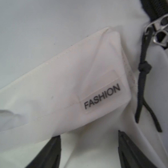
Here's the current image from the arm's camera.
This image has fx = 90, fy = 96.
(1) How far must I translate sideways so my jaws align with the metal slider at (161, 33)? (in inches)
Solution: 2.9 in to the right
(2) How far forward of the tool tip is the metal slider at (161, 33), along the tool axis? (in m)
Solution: 0.035 m
